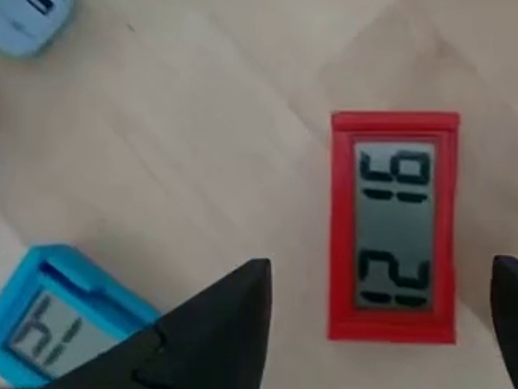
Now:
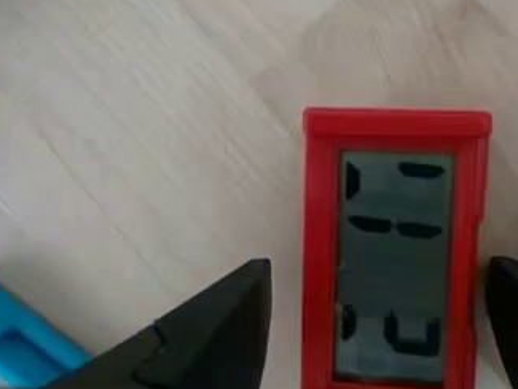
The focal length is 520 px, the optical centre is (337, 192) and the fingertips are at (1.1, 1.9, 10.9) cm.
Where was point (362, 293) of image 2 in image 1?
[372, 245]
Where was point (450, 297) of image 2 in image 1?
[435, 246]
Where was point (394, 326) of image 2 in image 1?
[395, 267]
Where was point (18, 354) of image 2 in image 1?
[104, 306]
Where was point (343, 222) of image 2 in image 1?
[358, 193]
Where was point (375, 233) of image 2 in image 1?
[381, 200]
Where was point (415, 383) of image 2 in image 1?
[412, 307]
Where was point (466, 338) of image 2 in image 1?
[447, 275]
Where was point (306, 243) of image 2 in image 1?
[332, 208]
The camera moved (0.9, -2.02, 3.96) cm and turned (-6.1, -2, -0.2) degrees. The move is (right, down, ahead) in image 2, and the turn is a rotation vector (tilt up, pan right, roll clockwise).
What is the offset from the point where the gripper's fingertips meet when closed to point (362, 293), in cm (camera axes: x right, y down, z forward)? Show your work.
In image 1: (372, 245)
Lens distortion: small
With the camera's turn undone = (372, 245) rotated by (6.1, 2, 0.2) degrees = (390, 190)
Parallax in y = 190 − 293 = -103 px
Pixels from centre = 190 − 192 = -2 px
Depth = (focal length × move down − pixels from centre × move ahead) ÷ parallax = (520 × (-2.02) − (-2) × 3.96) ÷ (-103) = (-1050.4 − (-7.92)) ÷ (-103) = -1042.48 ÷ (-103) = 10.1 cm
Right of the camera = (x − centre x) × depth ÷ focal length = (362 − 337) × 10.1 ÷ 520 = 0.5 cm
Down from the camera = (y − centre y) × depth ÷ focal length = (293 − 192) × 10.1 ÷ 520 = 2.0 cm
Offset = (right, down, depth) − fingertips = (0.5, 2.0, 10.1) − (1.1, 1.9, 10.9) = (-0.6, 0.1, -0.8) cm
Between the fingers? yes
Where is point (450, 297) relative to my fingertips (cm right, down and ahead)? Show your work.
In image 1: (435, 246)
Lens distortion: small
With the camera's turn undone = (435, 246) rotated by (6.1, 2, 0.2) degrees = (453, 191)
Parallax in y = 191 − 297 = -106 px
Pixels from centre = 191 − 192 = -1 px
Depth = (focal length × move down − pixels from centre × move ahead) ÷ parallax = (520 × (-2.02) − (-1) × 3.96) ÷ (-106) = (-1050.4 − (-3.96)) ÷ (-106) = -1046.44 ÷ (-106) = 9.9 cm
Right of the camera = (x − centre x) × depth ÷ focal length = (450 − 337) × 9.9 ÷ 520 = 2.2 cm
Down from the camera = (y − centre y) × depth ÷ focal length = (297 − 192) × 9.9 ÷ 520 = 2.0 cm
Offset = (right, down, depth) − fingertips = (2.2, 2.0, 9.9) − (1.1, 1.9, 10.9) = (1.1, 0.1, -1.0) cm
Between the fingers? yes
